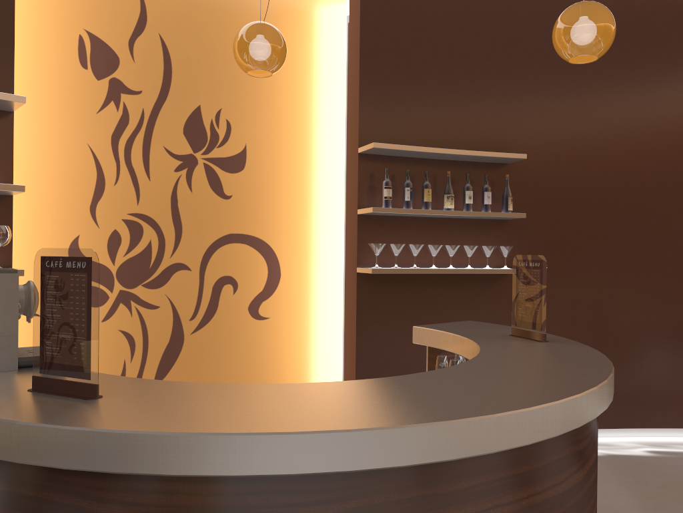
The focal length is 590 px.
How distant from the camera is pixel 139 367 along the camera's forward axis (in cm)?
426

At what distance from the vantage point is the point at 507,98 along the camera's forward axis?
15.4 feet

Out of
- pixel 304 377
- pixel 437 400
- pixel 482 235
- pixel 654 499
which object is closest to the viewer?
pixel 437 400

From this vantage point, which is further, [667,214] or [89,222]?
[667,214]

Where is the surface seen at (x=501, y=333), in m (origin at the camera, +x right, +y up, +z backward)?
(0.84, -0.40, -3.11)

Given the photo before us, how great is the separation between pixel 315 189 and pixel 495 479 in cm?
364

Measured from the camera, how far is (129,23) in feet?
13.8

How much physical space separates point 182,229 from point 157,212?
0.72 feet

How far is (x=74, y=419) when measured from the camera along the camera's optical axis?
1.43m

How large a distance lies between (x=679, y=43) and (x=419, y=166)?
2479mm

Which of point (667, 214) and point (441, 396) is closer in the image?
point (441, 396)

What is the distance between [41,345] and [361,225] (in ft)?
9.28

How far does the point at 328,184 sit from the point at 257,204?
2.22 feet

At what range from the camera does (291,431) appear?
136 cm

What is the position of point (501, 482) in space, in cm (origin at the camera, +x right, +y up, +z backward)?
(43, -61, -161)

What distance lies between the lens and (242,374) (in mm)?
4665

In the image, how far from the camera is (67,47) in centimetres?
400

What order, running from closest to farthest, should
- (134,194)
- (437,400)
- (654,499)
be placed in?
(437,400) < (654,499) < (134,194)

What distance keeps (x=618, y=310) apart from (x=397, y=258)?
1958mm

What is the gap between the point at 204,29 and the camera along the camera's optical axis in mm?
4478

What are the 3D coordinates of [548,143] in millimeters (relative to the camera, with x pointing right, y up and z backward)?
(1670, 906, -4769)

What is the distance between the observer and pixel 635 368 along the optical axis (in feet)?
16.0

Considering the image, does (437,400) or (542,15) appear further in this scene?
(542,15)
